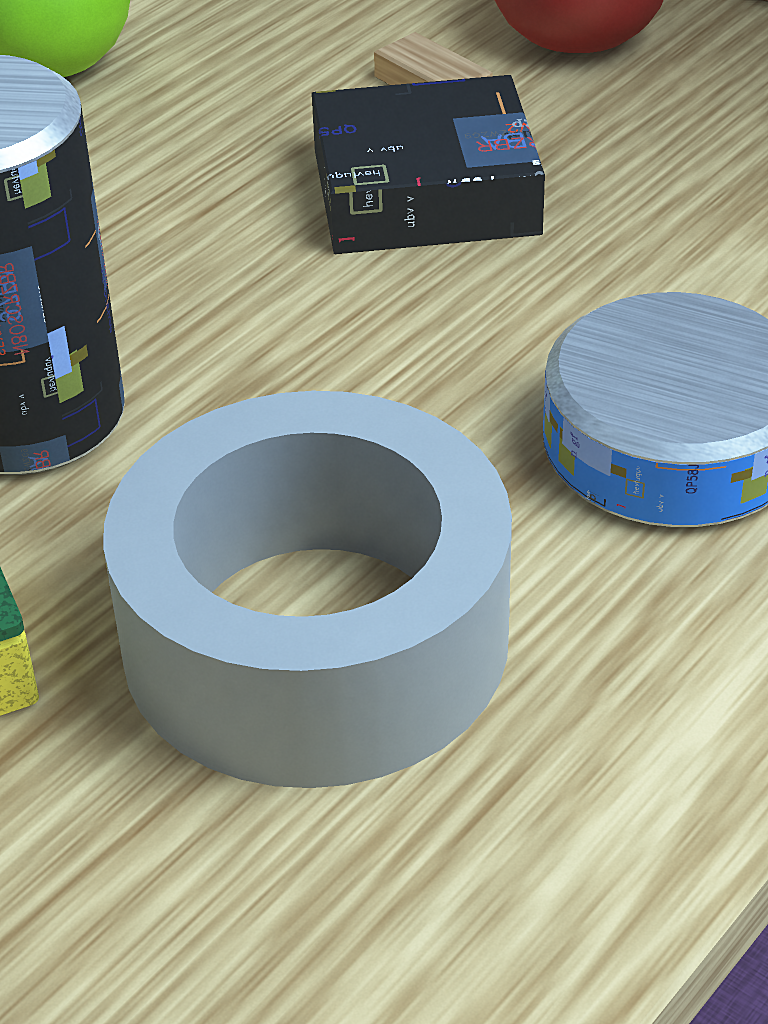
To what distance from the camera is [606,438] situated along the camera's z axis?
0.599 meters

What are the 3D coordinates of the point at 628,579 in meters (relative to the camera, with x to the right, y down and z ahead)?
(0.075, 0.021, 0.600)

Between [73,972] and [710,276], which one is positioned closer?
[73,972]

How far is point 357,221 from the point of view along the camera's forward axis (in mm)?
720

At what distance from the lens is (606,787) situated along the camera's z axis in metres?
0.540

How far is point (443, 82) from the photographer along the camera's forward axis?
76.4cm

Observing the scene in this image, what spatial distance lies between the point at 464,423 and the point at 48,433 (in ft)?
0.452

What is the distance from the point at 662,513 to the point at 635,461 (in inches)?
0.85

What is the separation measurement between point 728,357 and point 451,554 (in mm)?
137

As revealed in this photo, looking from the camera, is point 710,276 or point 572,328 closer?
point 572,328

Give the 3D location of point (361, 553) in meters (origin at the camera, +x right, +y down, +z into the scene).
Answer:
(-0.007, 0.013, 0.611)

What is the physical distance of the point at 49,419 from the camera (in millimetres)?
625

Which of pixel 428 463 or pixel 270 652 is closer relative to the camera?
pixel 270 652

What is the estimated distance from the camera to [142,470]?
0.570 meters

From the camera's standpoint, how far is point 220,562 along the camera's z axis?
0.597 metres

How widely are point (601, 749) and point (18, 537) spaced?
0.199m

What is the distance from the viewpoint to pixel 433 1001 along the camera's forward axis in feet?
1.613
